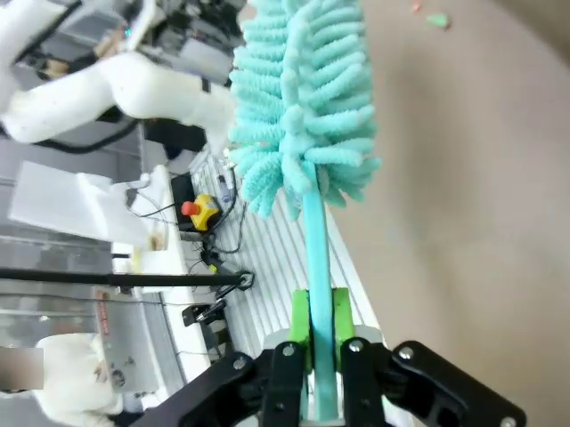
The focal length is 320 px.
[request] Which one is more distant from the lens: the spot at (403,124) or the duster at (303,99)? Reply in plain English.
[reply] The spot at (403,124), by depth.
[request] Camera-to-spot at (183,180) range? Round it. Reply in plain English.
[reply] 100 cm or so.
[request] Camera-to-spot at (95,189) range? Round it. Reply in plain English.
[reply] 89 cm or so.
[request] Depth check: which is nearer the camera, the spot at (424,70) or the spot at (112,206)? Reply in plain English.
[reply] Closer: the spot at (424,70)
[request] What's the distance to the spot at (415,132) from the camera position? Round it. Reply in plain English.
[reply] It's roughly 38 cm from the lens.
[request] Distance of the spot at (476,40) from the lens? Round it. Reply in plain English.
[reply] Maybe 32 cm.
